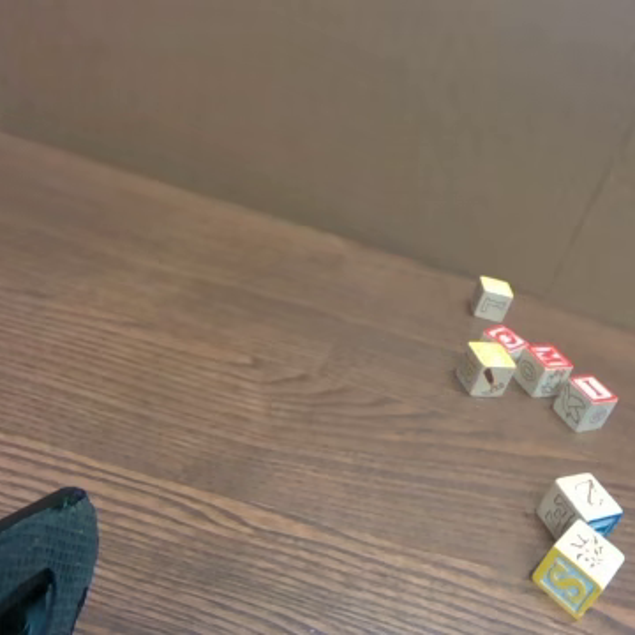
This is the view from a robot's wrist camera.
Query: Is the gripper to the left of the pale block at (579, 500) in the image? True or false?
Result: True
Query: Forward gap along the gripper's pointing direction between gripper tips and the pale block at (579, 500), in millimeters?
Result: About 176 millimeters
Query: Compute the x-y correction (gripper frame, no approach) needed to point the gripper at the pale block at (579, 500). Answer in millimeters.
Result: Right by 110 millimeters, down by 164 millimeters
